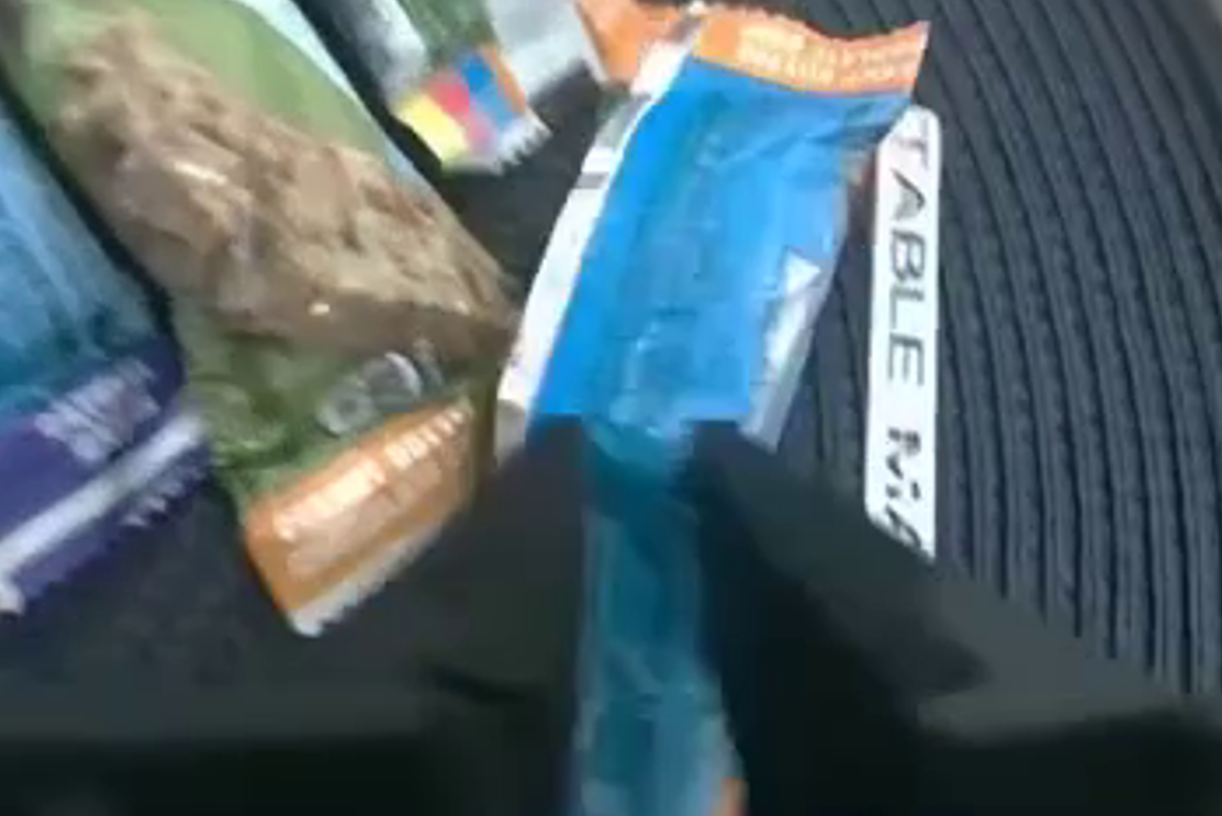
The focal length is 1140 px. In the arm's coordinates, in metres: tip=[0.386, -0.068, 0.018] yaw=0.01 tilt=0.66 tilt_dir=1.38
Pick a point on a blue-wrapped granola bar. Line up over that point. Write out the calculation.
Blue-wrapped granola bar: at (698, 278)
Where the gripper would land: (636, 462)
Gap right in the image ≈ 0.006 m
Gap up in the image ≈ 0.018 m
Image right, in the arm's axes = (cos(yaw), sin(yaw)) = (cos(0.01), sin(0.01)) = (1.000, 0.010)
Image up, in the arm's axes = (-sin(yaw), cos(yaw)) = (-0.010, 1.000)
Move = gap right * image right + gap up * image up = 0.006 * (1.000, 0.010) + 0.018 * (-0.010, 1.000) = (0.006, 0.018) m
New position = tip + move = (0.386, -0.068) + (0.006, 0.018) = (0.392, -0.050) m
Distance to move = sqrt(0.006^2 + 0.018^2) = 0.019 m
Lined up to begin with (within 0.02 m)? 0.019 < 0.02, so yes
